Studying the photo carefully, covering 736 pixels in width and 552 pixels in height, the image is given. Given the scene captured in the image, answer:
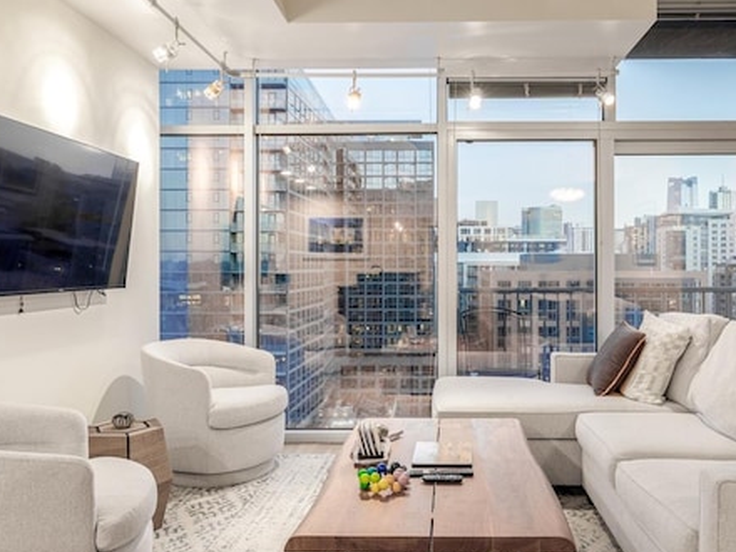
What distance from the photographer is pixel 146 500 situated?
2062 mm

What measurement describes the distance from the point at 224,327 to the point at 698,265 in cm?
345

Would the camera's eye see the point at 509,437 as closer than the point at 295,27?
Yes

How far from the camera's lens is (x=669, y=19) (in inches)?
151

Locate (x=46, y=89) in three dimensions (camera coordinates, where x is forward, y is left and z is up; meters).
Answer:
(3.05, 1.58, 0.93)

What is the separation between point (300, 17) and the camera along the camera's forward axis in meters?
3.26

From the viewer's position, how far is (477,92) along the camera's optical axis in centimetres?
398

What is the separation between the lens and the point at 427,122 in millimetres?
4113

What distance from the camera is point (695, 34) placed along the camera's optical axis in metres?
3.84

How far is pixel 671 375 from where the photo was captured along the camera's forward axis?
10.1ft

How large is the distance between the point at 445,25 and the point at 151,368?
99.1 inches

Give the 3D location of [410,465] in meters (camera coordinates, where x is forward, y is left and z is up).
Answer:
(2.30, -0.17, -0.75)

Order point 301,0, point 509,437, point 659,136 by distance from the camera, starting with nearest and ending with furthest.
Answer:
point 509,437, point 301,0, point 659,136

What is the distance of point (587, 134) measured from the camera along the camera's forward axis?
3941 millimetres

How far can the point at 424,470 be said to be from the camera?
2.21 metres

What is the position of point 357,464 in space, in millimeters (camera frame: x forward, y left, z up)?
(2356, 36, -752)

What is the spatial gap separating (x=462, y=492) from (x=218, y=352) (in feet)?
7.39

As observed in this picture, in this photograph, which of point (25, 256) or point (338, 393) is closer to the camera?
point (25, 256)

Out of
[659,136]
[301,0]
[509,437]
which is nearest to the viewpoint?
[509,437]

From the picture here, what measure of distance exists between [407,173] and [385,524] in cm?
284

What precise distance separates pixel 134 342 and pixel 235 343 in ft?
2.14

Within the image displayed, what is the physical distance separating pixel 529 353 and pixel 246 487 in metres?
2.09
